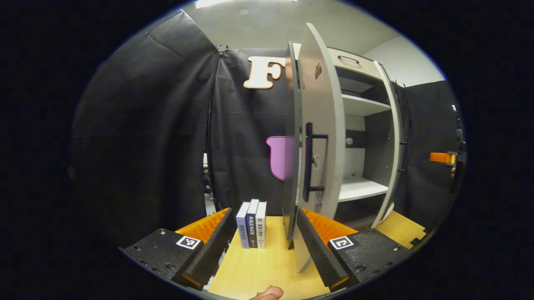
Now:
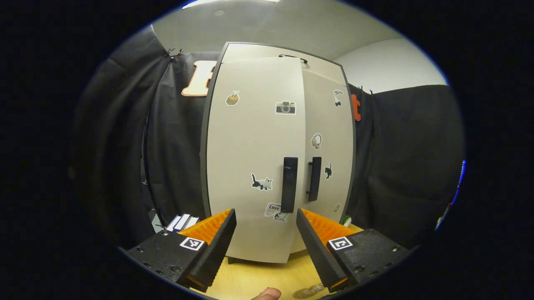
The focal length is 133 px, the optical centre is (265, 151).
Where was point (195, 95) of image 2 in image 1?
[258, 87]
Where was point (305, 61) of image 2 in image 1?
[357, 61]
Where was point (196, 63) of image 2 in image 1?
[250, 58]
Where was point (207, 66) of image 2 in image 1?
[262, 61]
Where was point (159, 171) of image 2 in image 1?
[224, 159]
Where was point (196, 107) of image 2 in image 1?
[260, 99]
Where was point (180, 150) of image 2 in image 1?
[247, 138]
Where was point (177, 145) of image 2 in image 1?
[244, 133]
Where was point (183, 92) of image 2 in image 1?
[245, 84]
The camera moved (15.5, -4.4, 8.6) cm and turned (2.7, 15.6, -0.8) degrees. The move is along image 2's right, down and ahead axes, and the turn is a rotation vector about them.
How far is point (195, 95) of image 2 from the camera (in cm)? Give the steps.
In image 1: (258, 87)
Lens distortion: too large to triangulate
Estimated depth ≈ 59.0 cm
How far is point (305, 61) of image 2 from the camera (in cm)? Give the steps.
In image 1: (357, 61)
Lens distortion: too large to triangulate
Estimated depth ≈ 38.7 cm
